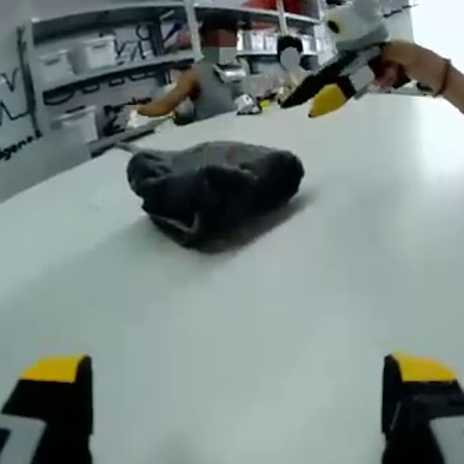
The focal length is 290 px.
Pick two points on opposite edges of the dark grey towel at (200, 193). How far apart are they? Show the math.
True size ≈ 19.3 cm
Opposite edges: (144, 200), (300, 182)
Size in pixels = √((300 − 144)² + (200 − 182)²) = 157 px
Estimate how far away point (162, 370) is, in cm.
17.8
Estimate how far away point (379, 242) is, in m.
0.28
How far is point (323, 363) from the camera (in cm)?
16.9
